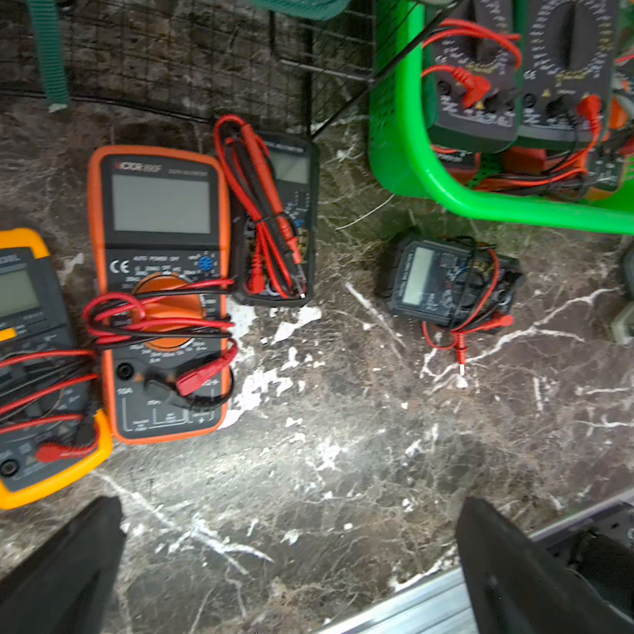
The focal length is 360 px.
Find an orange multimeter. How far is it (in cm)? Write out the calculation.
Position in the image: (158, 324)
Edges: (99, 296), (231, 289)
Size in the image = sqrt((231 - 99)^2 + (296 - 289)^2) = 132 px
Physical size ≈ 7.6 cm
Distance from the camera = focal length * physical size / size in the image = 360 * 7.6 / 132 = 20.7 cm
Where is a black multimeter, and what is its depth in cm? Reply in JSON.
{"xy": [291, 152], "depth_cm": 25.7}
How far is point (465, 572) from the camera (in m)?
0.095
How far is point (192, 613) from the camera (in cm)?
27.9
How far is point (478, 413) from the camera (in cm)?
37.3
